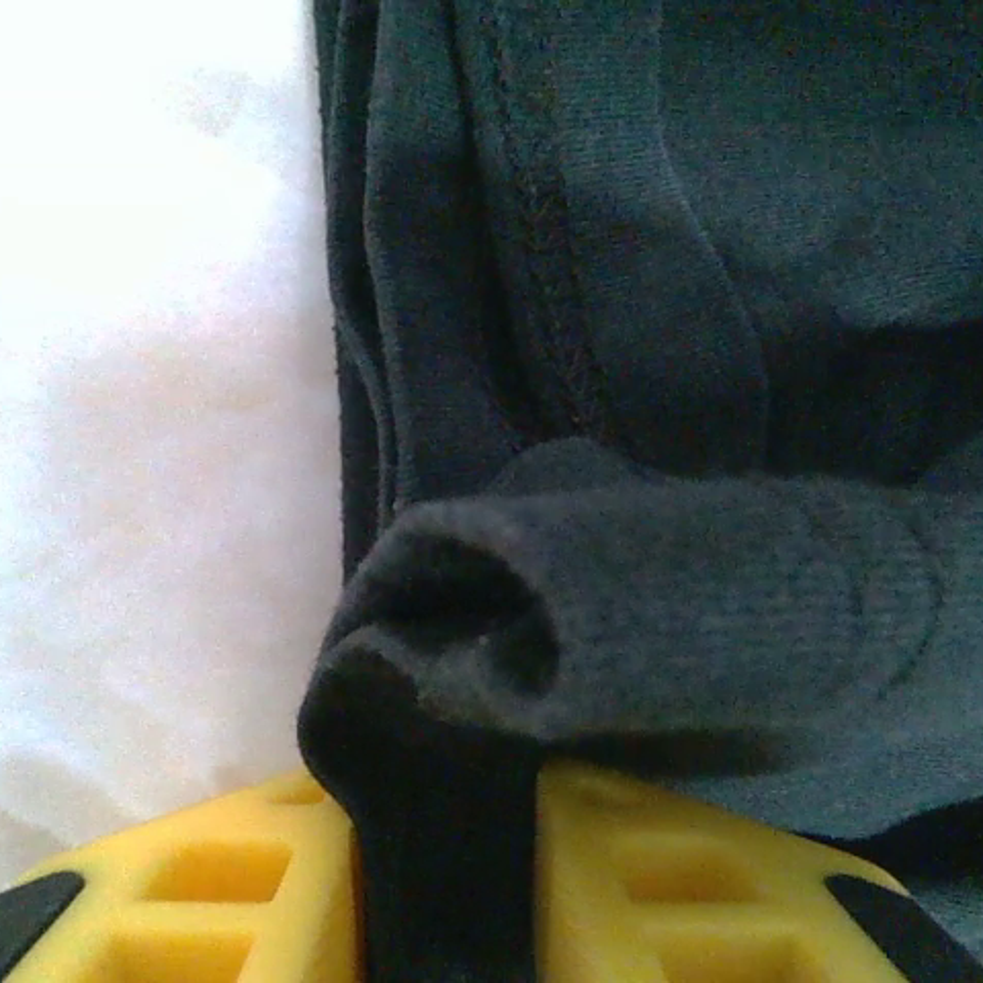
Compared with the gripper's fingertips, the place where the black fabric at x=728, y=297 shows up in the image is higher.
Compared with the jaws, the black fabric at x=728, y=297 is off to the right.
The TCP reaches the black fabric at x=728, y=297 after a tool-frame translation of 1.1 inches to the right, 2.1 inches up and 0.6 inches forward.
